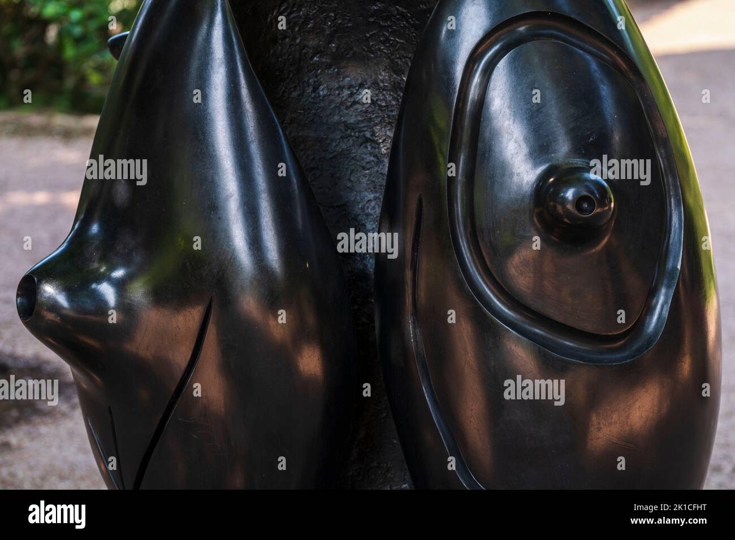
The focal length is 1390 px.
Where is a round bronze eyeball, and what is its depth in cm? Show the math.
Location: (573, 203)
Edge pixels: (536, 184), (612, 222)
Apparent size = √((612 - 536)² + (222 - 184)²) = 85 px
Actual size ≈ 9.5 cm
Depth = focal length · actual size / apparent size = 1390 · 9.5 / 85 = 155.4 cm
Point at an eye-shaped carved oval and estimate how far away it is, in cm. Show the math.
Location: (467, 192)
Edge pixels: (511, 18), (600, 362)
Apparent size = √((600 - 511)² + (362 - 18)²) = 355 px
Actual size ≈ 41.2 cm
Depth = focal length · actual size / apparent size = 1390 · 41.2 / 355 = 161.3 cm
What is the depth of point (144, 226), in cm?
167.9
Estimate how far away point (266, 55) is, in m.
1.83
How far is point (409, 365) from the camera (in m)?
1.66
